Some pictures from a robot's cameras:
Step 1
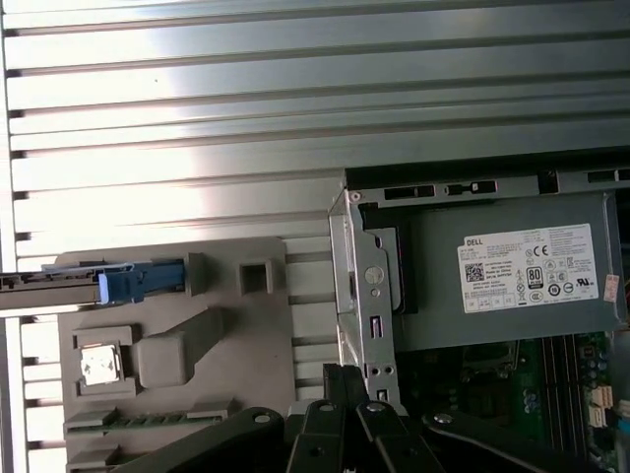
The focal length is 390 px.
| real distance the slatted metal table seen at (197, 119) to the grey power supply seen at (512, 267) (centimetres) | 30.6 |
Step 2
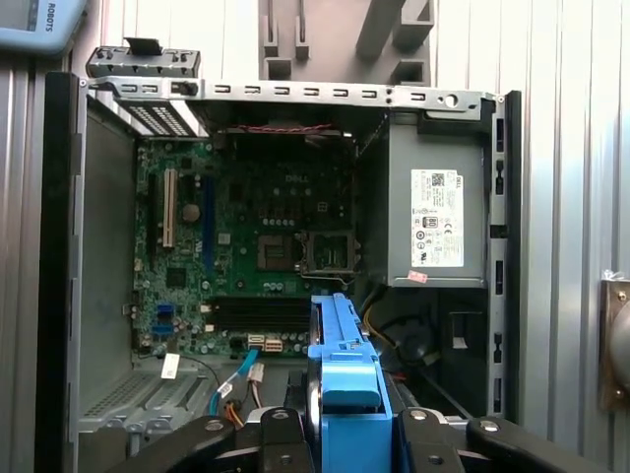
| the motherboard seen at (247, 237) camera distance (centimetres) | 43.9 |
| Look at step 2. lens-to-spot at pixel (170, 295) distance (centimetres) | 43.3 |
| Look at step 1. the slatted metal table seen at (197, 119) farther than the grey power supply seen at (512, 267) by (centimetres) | 15.9 |
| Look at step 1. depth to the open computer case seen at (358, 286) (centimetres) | 20.1 |
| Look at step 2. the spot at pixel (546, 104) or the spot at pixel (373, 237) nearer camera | spot at pixel (373, 237) |
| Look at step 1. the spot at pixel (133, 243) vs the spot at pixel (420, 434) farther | spot at pixel (133, 243) |
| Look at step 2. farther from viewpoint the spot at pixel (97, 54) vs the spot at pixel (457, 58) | spot at pixel (457, 58) |
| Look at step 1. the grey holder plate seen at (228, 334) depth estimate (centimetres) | 36.6 |
